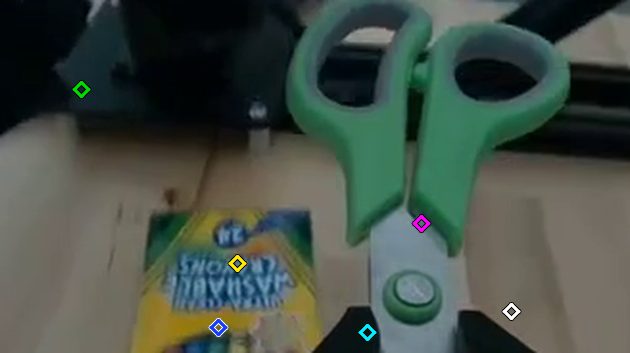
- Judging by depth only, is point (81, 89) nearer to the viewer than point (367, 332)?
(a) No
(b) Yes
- (a)
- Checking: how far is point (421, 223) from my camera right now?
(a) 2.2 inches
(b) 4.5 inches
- (b)
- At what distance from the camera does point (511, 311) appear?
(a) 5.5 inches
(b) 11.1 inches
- (b)
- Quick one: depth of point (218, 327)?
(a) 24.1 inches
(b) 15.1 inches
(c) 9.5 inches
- (c)
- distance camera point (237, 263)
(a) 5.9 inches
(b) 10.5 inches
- (b)
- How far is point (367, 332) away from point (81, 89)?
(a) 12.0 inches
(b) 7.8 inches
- (a)
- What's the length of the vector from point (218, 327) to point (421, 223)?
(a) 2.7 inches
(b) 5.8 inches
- (b)
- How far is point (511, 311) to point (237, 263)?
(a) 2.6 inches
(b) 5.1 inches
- (b)
